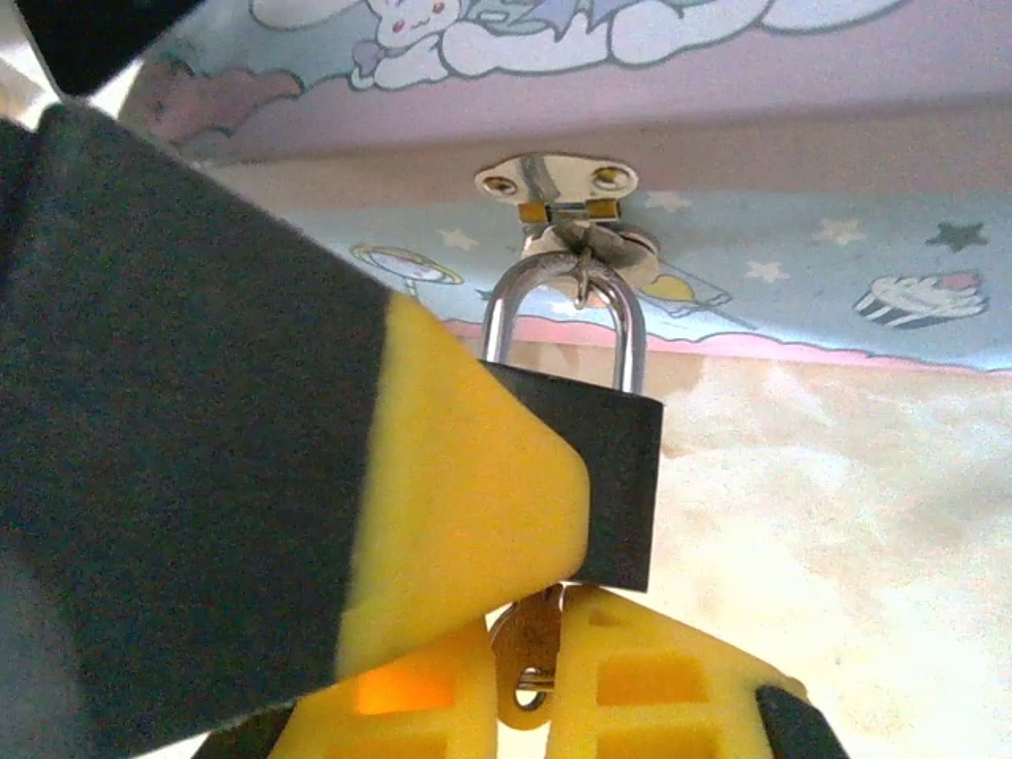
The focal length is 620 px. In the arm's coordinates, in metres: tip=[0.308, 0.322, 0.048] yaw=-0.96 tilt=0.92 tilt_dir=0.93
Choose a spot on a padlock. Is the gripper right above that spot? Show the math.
Padlock: pixel (620, 475)
Going straight down, the gripper lands at: (510, 621)
Gap right in the image ≈ 0.020 m
Gap up in the image ≈ 0.019 m
Image right, in the arm's axes = (cos(yaw), sin(yaw)) = (cos(-0.96), sin(-0.96)) = (0.574, -0.819)
Image up, in the arm's axes = (-sin(yaw), cos(yaw)) = (0.819, 0.574)
Move = gap right × image right + gap up × image up = 0.020 × (0.574, -0.819) + 0.019 × (0.819, 0.574) = (0.027, -0.005) m
Goal = tip + move = (0.308, 0.322) + (0.027, -0.005) = (0.335, 0.317) m
Distance to move = √(0.027² + (-0.005)²) = 0.027 m
Lined up (within 0.02 m)? 0.027 ≥ 0.02, so no
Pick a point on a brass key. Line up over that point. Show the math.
Brass key: pixel (525, 641)
Going straight down, the gripper lands at: (510, 621)
Gap right in the image ≈ 0.009 m
Gap up in the image ≈ -0.004 m
Image right, in the arm's axes = (cos(yaw), sin(yaw)) = (cos(-0.96), sin(-0.96)) = (0.574, -0.819)
Image up, in the arm's axes = (-sin(yaw), cos(yaw)) = (0.819, 0.574)
Move = gap right × image right + gap up × image up = 0.009 × (0.574, -0.819) + (-0.004) × (0.819, 0.574) = (0.002, -0.010) m
Goal = tip + move = (0.308, 0.322) + (0.002, -0.010) = (0.310, 0.312) m
Distance to move = √(0.002² + (-0.010)²) = 0.010 m
Already lined up (within 0.02 m)? 0.010 < 0.02, so yes
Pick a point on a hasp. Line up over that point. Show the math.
Hasp: pixel (557, 181)
Going straight down, the gripper lands at: (510, 621)
Gap right in the image ≈ 0.017 m
Gap up in the image ≈ 0.058 m
Image right, in the arm's axes = (cos(yaw), sin(yaw)) = (cos(-0.96), sin(-0.96)) = (0.574, -0.819)
Image up, in the arm's axes = (-sin(yaw), cos(yaw)) = (0.819, 0.574)
Move = gap right × image right + gap up × image up = 0.017 × (0.574, -0.819) + 0.058 × (0.819, 0.574) = (0.057, 0.019) m
Goal = tip + move = (0.308, 0.322) + (0.057, 0.019) = (0.365, 0.341) m
Distance to move = √(0.057² + 0.019²) = 0.060 m
Already lined up (within 0.02 m)? 0.060 ≥ 0.02, so no
